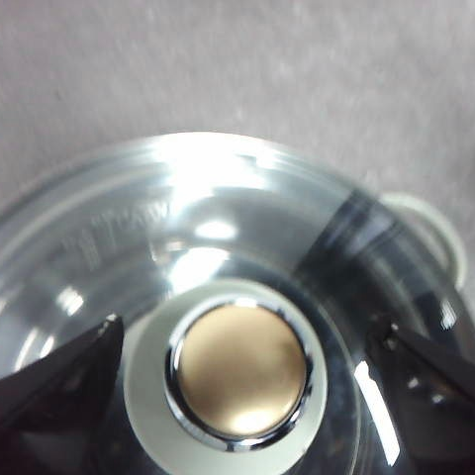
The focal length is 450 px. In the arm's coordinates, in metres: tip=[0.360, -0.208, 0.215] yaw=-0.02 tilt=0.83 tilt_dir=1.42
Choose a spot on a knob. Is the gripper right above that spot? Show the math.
Knob: at (238, 381)
Where the gripper would land: (244, 335)
Gap right in the image ≈ -0.002 m
Gap up in the image ≈ -0.014 m
Image right, in the arm's axes = (cos(yaw), sin(yaw)) = (cos(-0.02), sin(-0.02)) = (1.000, -0.020)
Image up, in the arm's axes = (-sin(yaw), cos(yaw)) = (0.020, 1.000)
Move = gap right × image right + gap up × image up = -0.002 × (1.000, -0.020) + (-0.014) × (0.020, 1.000) = (-0.002, -0.014) m
Target = tip + move = (0.360, -0.208) + (-0.002, -0.014) = (0.358, -0.222) m
Length of the move = √((-0.002)² + (-0.014)²) = 0.014 m
Lined up (within 0.02 m)? 0.014 < 0.02, so yes
